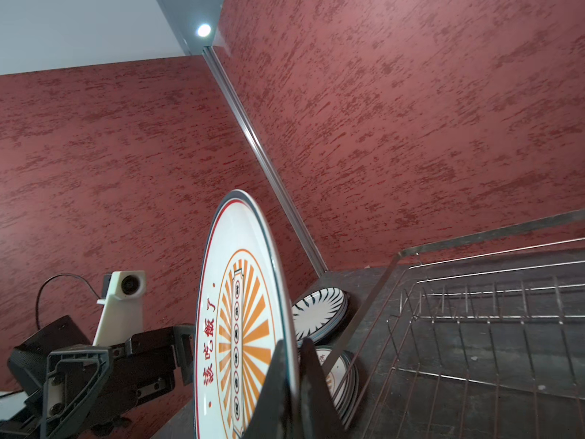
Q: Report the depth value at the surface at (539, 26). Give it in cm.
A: I'd say 36.1 cm.
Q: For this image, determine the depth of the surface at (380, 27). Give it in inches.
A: I'd estimate 19.8 in.
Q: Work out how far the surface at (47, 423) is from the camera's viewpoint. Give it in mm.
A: 200 mm.
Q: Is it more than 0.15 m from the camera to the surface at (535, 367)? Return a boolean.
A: True
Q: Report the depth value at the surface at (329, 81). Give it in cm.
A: That's 63.8 cm.
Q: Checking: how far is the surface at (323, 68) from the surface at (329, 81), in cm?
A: About 3.3 cm apart.
